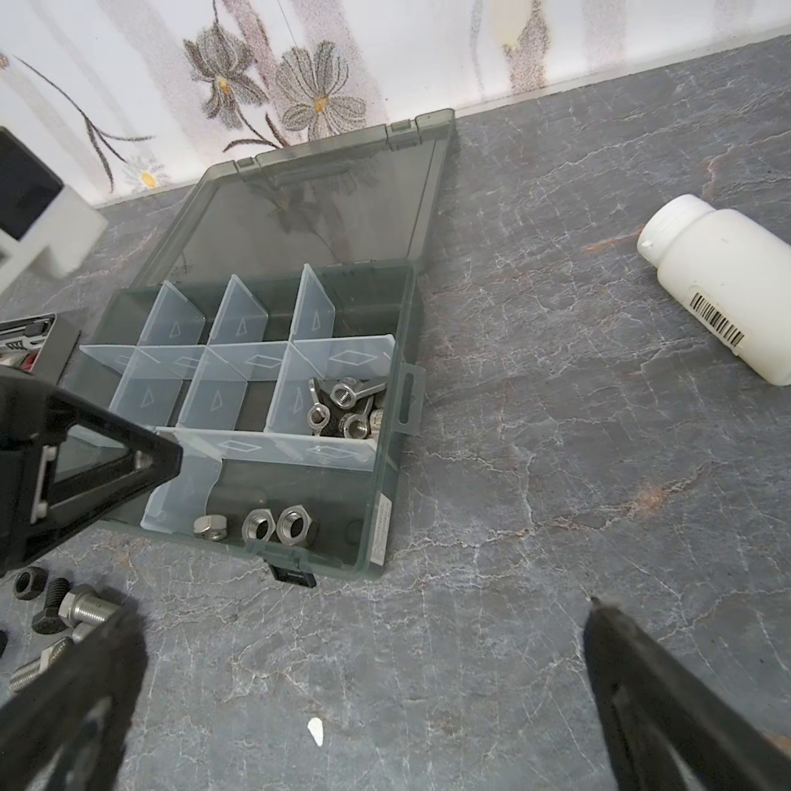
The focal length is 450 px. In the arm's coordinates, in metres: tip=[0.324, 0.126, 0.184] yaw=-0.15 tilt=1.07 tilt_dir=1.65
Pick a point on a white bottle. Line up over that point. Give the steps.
White bottle: at (748, 294)
Where the gripper would land: (482, 667)
Gap right in the picture ~ 0.157 m
Gap up in the picture ~ 0.149 m
Picture right, in the arm's axes = (cos(yaw), sin(yaw)) = (cos(-0.15), sin(-0.15)) = (0.989, -0.149)
Picture up, in the arm's axes = (-sin(yaw), cos(yaw)) = (0.149, 0.989)
Move = gap right * picture right + gap up * picture up = 0.157 * (0.989, -0.149) + 0.149 * (0.149, 0.989) = (0.177, 0.124) m
Target = tip + move = (0.324, 0.126) + (0.177, 0.124) = (0.501, 0.250) m
Length of the move = sqrt(0.177**2 + 0.124**2) = 0.216 m
Lined up before moving (within 0.02 m)? 0.216 >= 0.02, so no
